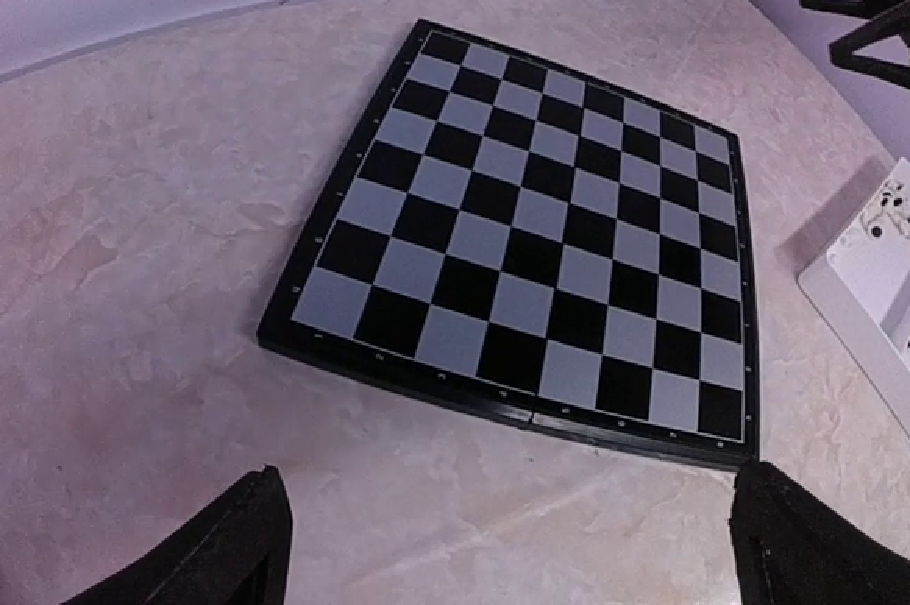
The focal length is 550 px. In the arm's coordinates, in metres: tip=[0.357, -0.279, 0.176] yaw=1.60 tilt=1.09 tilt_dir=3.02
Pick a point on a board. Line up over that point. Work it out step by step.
Board: pixel (522, 253)
Spot straight below the gripper: (406, 542)
Gap right in the image ≈ 0.055 m
Gap up in the image ≈ 0.157 m
Image right, in the arm's axes = (cos(yaw), sin(yaw)) = (cos(1.60), sin(1.60)) = (-0.029, 1.000)
Image up, in the arm's axes = (-sin(yaw), cos(yaw)) = (-1.000, -0.029)
Move = gap right × image right + gap up × image up = 0.055 × (-0.029, 1.000) + 0.157 × (-1.000, -0.029) = (-0.159, 0.050) m
Target = tip + move = (0.357, -0.279) + (-0.159, 0.050) = (0.198, -0.229) m
Distance to move = √((-0.159)² + 0.050²) = 0.167 m
Lined up already (within 0.02 m)? 0.167 ≥ 0.02, so no
